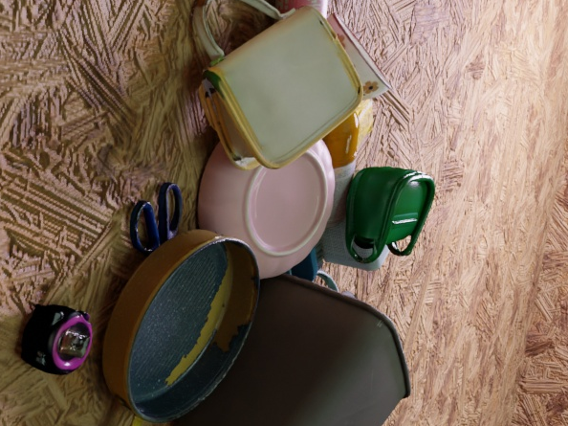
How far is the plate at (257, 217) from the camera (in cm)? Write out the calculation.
Edge pixels: (196, 207), (333, 207)
Real span ≈ 15.0 cm
Span in the image = 333 - 196 = 137 px
Focal length ≈ 880 px
Distance = focal length · real span / span in the image = 880 · 15.0 / 137 = 96.4 cm
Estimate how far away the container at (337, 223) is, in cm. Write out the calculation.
Edge pixels: (337, 170), (378, 269)
Real span ≈ 14.6 cm
Span in the image = √((378 - 337)² + (269 - 170)²) = 107 px
Distance = focal length · real span / span in the image = 880 · 14.6 / 107 = 120.1 cm
